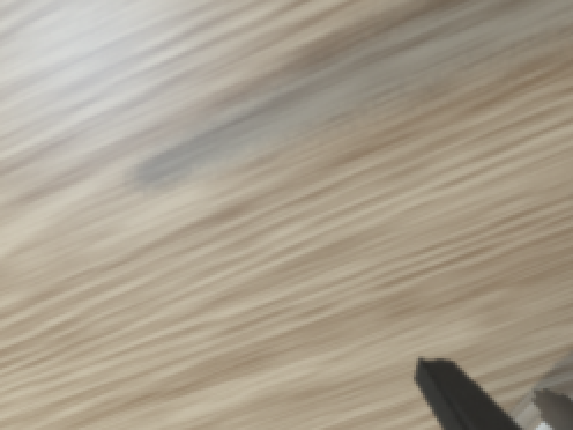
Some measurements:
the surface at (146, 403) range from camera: 19.4 cm
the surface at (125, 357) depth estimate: 18.8 cm
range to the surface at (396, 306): 19.4 cm
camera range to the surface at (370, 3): 16.4 cm
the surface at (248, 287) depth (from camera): 18.6 cm
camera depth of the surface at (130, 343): 18.7 cm
